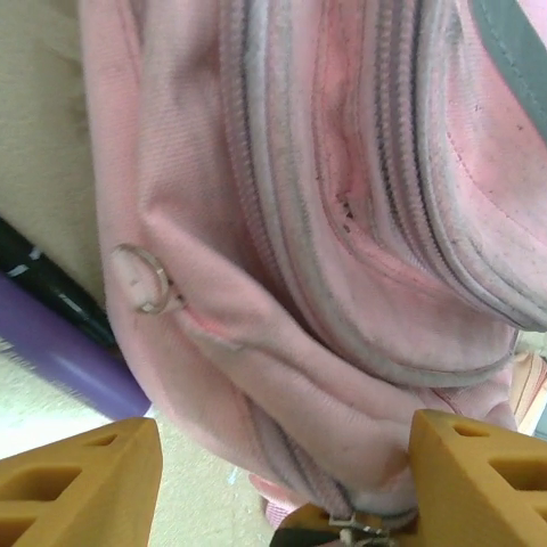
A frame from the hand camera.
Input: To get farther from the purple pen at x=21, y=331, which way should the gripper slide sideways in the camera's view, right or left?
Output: right
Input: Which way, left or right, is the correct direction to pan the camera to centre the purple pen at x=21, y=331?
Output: left
